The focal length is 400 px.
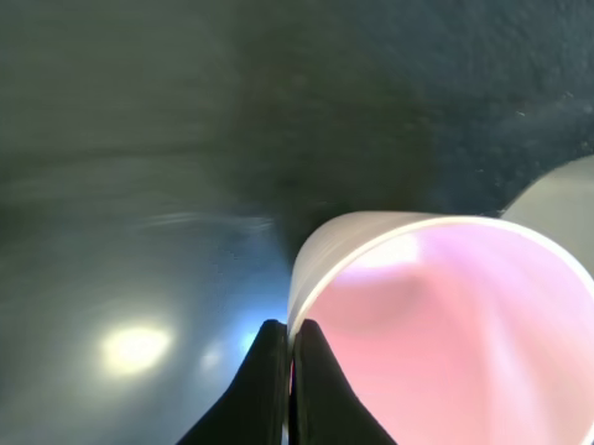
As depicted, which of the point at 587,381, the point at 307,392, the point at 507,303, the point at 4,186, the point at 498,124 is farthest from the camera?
the point at 498,124

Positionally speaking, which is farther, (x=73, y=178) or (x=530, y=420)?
(x=73, y=178)

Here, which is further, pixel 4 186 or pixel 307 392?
pixel 4 186

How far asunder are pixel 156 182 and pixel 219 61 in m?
0.061

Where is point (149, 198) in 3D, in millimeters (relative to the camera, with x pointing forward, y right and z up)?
(179, -68, 11)

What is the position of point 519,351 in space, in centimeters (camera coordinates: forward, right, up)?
(13.3, 7.1, -4.1)

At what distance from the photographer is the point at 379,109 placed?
0.627 feet

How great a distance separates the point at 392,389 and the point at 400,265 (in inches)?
2.21

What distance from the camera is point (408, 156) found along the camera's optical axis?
196 millimetres

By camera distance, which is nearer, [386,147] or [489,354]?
[489,354]

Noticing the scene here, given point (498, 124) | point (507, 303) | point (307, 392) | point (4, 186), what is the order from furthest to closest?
point (498, 124) > point (4, 186) > point (507, 303) > point (307, 392)

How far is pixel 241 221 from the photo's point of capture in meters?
0.186

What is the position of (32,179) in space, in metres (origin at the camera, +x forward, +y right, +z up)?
(0.169, -0.118, 0.019)

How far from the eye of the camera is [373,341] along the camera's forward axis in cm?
17.2

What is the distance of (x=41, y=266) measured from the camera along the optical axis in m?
0.175

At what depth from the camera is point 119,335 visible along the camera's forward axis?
18.2 centimetres

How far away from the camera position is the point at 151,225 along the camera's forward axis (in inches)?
7.07

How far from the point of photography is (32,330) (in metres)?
0.177

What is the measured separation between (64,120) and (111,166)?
0.028 metres

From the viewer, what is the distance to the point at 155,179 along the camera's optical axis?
178 millimetres

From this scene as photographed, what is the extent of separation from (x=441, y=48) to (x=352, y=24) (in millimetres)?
44

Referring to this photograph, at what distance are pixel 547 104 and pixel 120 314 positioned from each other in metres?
0.230

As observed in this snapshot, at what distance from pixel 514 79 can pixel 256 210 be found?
140 mm
